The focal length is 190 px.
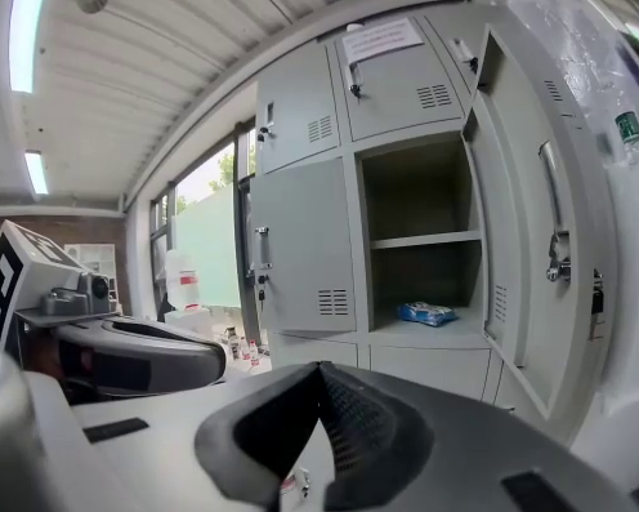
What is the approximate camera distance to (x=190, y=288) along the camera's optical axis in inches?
51.86

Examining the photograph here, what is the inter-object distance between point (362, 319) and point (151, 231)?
3.972 metres

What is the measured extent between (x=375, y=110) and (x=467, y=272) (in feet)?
1.750

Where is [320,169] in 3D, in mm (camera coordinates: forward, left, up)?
(455, -1, 211)

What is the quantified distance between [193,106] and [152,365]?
2444mm

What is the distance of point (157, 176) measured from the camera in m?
2.259

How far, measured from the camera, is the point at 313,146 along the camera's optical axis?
47.8 centimetres

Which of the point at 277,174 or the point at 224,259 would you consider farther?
the point at 224,259

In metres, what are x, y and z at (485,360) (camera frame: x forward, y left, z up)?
(0.287, -0.333, -0.207)

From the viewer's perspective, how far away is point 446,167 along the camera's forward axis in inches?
20.52

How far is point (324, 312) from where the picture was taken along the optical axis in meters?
0.448

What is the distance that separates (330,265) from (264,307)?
209 millimetres

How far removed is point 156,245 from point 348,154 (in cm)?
365.0

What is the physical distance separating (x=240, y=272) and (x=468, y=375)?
64.50 inches

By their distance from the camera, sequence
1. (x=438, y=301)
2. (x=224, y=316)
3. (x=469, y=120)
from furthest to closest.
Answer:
(x=224, y=316) → (x=438, y=301) → (x=469, y=120)

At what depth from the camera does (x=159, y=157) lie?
6.624 ft

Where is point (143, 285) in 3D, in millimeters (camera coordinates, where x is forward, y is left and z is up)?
(2632, 2993, -471)

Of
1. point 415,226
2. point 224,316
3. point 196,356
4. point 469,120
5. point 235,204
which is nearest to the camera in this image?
point 196,356

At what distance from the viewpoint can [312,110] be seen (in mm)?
480

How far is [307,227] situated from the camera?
1.513 ft

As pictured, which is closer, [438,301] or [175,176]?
[438,301]

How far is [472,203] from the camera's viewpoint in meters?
0.405

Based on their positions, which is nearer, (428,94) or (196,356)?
(196,356)
